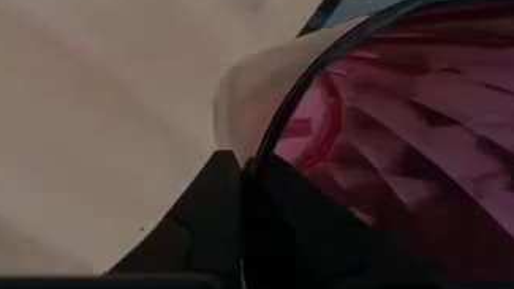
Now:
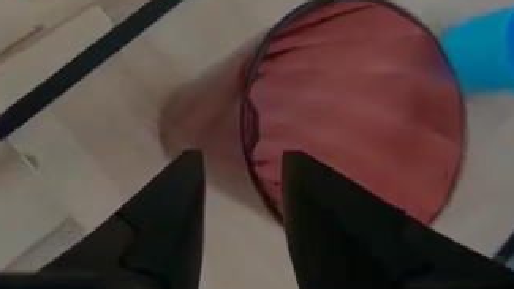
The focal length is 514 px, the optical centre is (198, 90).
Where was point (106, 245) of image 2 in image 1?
on the gripper
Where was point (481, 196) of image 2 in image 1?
out of view
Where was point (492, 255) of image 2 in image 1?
[309, 17]
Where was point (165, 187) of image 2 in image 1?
on the gripper
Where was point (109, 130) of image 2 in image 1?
out of view
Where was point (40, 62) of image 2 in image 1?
out of view
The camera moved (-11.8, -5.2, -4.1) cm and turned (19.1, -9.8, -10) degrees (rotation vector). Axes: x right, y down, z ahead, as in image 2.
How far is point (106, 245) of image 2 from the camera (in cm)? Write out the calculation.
In image 1: it moves with the camera, so can't triangulate
Estimated depth: about 6.5 cm
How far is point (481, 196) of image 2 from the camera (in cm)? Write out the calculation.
In image 1: out of view, so can't triangulate
Estimated depth: about 57.9 cm
